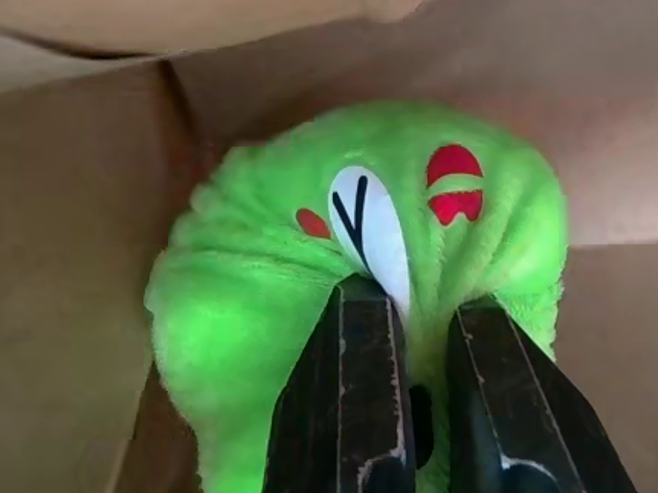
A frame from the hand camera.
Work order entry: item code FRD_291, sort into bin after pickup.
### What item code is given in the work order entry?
The item code is FRD_291.

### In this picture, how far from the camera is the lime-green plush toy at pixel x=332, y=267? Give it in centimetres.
10.4 cm.

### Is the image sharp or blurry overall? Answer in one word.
Blurry

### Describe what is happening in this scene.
Two dark, worn gripper jaws are pressing into a bright green, fuzzy plush item with red and white markings. It sits among plain brown surfaces that look like the inside of a cardboard box.

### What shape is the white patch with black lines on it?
It is a long, narrow oval.

